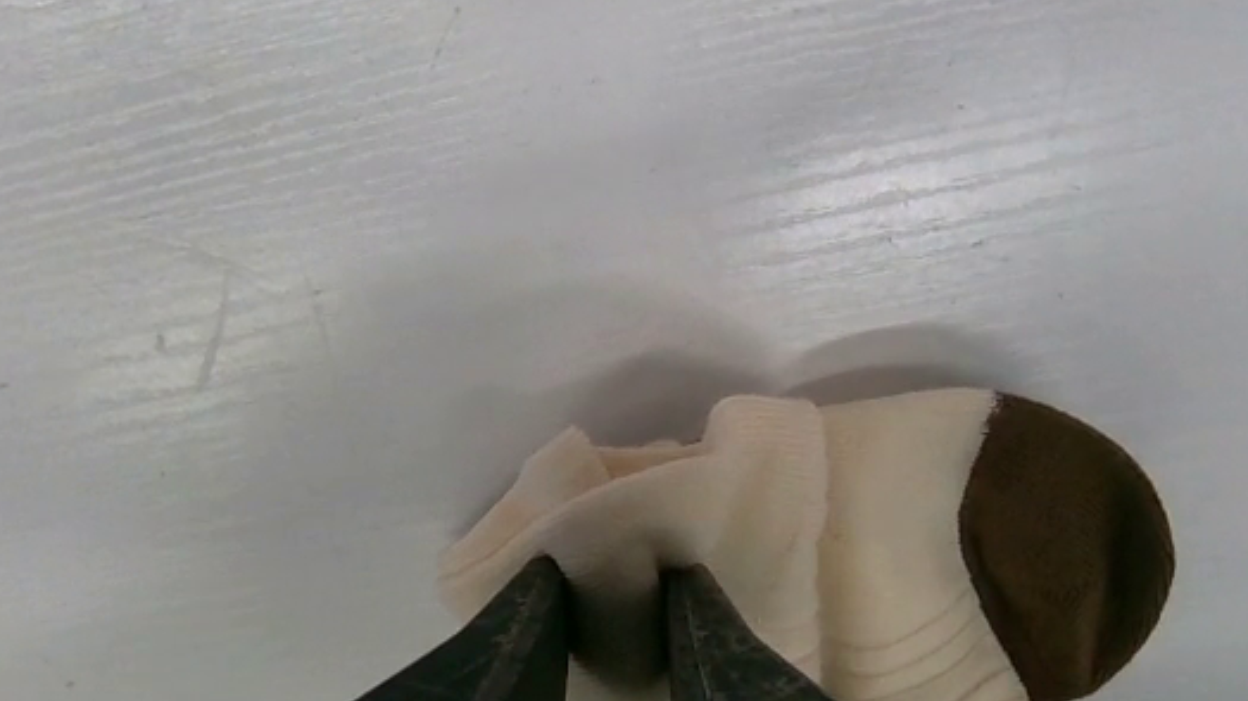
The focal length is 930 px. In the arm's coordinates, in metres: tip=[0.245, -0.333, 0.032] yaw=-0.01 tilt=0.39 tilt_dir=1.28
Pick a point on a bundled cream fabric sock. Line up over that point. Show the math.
Bundled cream fabric sock: at (956, 557)
Spot straight below the gripper: (616, 578)
Gap right in the image ≈ 0.063 m
Gap up in the image ≈ -0.008 m (measured parallel to the ground, though from here the point appears above the landing spot)
Image right, in the arm's axes = (cos(yaw), sin(yaw)) = (cos(-0.01), sin(-0.01)) = (1.000, -0.010)
Image up, in the arm's axes = (-sin(yaw), cos(yaw)) = (0.010, 1.000)
Move = gap right · image right + gap up · image up = 0.063 · (1.000, -0.010) + (-0.008) · (0.010, 1.000) = (0.063, -0.009) m
New position = tip + move = (0.245, -0.333) + (0.063, -0.009) = (0.308, -0.342) m
Length of the move = √(0.063² + (-0.009)²) = 0.064 m
Lined up already (within 0.02 m)? 0.064 ≥ 0.02, so no
